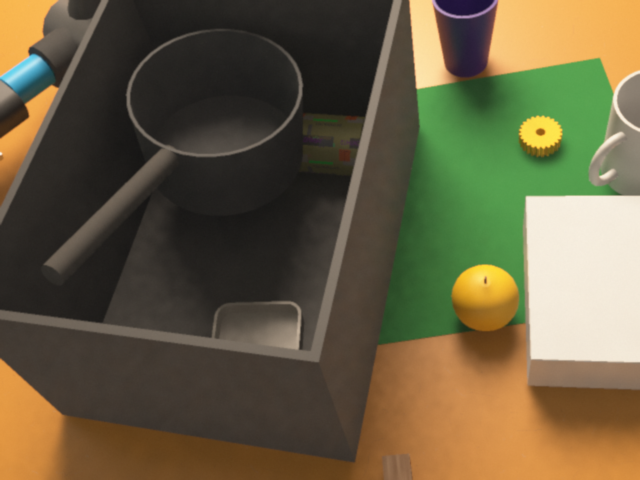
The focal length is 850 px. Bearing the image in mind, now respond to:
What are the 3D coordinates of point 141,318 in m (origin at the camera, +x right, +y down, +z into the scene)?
(-0.188, 0.083, 0.891)

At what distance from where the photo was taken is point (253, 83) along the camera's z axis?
917 millimetres

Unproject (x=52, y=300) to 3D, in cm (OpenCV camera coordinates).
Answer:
(-25.1, 5.7, 79.5)

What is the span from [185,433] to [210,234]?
22.9 cm

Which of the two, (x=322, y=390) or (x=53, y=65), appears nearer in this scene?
(x=322, y=390)

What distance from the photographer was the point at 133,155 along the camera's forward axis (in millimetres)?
926

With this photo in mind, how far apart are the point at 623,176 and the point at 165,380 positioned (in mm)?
502

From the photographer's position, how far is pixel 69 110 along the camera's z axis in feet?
2.597

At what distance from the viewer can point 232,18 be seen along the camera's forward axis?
34.75 inches

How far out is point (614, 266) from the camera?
30.68 inches

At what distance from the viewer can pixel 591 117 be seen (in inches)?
37.32

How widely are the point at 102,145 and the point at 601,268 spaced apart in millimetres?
501

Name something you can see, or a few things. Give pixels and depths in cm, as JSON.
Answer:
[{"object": "pot", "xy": [204, 115], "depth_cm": 92.3}, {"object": "gear", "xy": [540, 136], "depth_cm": 92.5}]

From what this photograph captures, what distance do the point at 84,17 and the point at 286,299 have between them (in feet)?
1.420

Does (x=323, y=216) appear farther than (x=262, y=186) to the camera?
Yes

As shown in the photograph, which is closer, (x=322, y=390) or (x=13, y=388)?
(x=322, y=390)

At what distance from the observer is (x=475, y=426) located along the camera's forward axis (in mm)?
778

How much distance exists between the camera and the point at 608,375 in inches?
29.67
